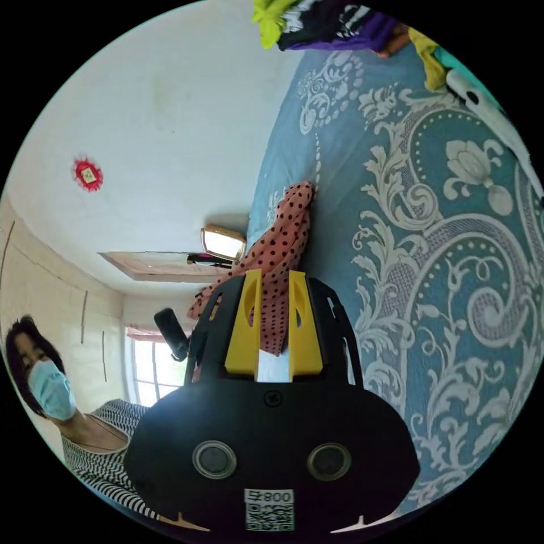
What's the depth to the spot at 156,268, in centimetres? 213.9 cm
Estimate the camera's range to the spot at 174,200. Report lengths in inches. 35.6 in
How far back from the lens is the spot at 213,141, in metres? 0.557 m
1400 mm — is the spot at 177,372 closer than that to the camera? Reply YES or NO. NO
